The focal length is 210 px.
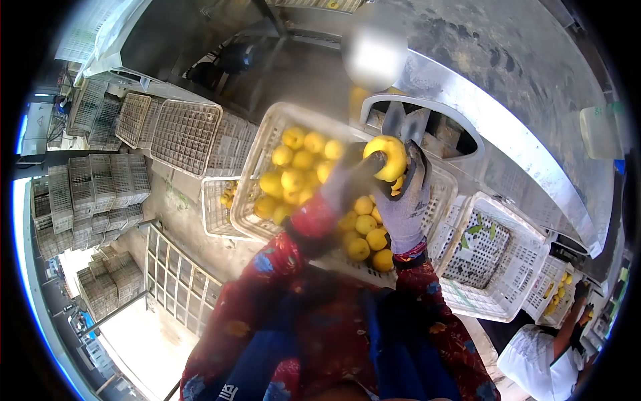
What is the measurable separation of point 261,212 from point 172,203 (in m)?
1.856

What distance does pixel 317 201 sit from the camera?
302 mm

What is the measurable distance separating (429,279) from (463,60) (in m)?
0.336

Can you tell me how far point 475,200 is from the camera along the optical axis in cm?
44.8

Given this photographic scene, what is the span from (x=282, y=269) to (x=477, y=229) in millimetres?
835

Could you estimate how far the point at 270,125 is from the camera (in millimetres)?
501

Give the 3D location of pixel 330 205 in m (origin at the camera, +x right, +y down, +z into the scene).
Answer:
(0.005, 0.005, 0.303)

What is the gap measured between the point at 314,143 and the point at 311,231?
348mm

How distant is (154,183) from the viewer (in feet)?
5.830

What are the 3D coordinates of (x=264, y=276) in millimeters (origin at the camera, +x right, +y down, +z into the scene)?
(-103, 122, 311)

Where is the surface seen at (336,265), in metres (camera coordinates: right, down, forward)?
(0.027, 0.170, 0.528)

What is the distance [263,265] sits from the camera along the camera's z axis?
0.316 m

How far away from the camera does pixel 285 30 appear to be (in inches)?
34.47

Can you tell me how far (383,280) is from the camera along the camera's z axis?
546 millimetres

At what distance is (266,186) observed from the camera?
0.598 meters

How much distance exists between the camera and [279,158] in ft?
1.883
